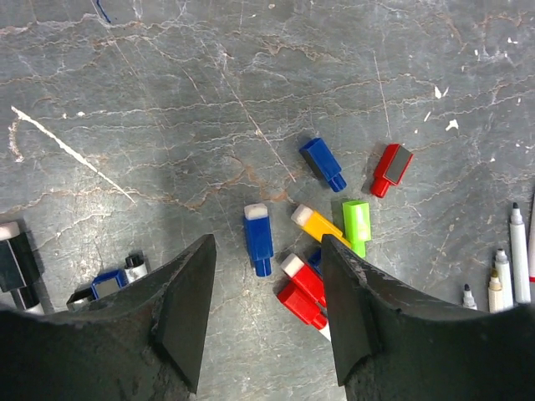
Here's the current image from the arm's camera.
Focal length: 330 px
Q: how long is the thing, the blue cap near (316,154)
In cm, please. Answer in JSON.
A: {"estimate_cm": 3.5}
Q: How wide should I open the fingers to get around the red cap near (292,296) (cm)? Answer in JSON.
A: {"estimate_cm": 1.3}
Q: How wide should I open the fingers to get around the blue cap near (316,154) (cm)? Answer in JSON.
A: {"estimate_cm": 1.4}
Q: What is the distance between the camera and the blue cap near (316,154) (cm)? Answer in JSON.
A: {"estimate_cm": 18.2}
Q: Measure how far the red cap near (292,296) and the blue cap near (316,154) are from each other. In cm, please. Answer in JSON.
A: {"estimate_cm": 8.3}
